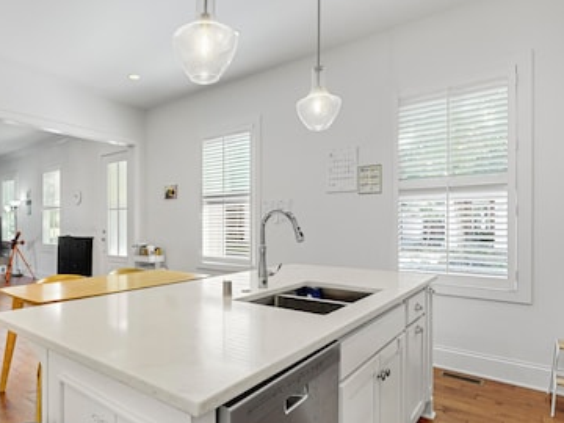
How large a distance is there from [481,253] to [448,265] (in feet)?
0.78

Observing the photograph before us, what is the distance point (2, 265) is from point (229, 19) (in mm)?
7989

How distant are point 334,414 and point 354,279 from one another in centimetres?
119

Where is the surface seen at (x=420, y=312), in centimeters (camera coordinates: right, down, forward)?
(72, 56, 236)

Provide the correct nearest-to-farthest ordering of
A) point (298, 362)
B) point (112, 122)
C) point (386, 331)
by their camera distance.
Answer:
point (298, 362) → point (386, 331) → point (112, 122)

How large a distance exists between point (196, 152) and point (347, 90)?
6.51ft

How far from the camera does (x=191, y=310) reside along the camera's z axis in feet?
4.62

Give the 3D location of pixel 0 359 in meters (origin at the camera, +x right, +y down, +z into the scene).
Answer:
(-2.40, 1.27, 2.83)

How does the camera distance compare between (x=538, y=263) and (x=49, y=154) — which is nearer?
(x=538, y=263)

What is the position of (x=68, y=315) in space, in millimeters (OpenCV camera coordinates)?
(-747, 364, 1209)

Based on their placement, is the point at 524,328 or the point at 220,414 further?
the point at 524,328

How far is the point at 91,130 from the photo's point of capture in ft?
14.7

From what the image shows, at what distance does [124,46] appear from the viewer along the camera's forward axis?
3468mm

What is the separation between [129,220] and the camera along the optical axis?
538 cm

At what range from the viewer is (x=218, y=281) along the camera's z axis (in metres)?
2.12

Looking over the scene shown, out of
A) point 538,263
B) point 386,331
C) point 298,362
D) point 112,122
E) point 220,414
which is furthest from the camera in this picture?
point 112,122

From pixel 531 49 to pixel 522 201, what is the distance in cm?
107

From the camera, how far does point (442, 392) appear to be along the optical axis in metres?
3.00

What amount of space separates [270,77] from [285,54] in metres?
0.40

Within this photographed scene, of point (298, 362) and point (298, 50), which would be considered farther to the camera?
point (298, 50)

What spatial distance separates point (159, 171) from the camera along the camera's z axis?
5.19 meters

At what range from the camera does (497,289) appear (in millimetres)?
3278

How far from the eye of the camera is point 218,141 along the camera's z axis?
15.4ft
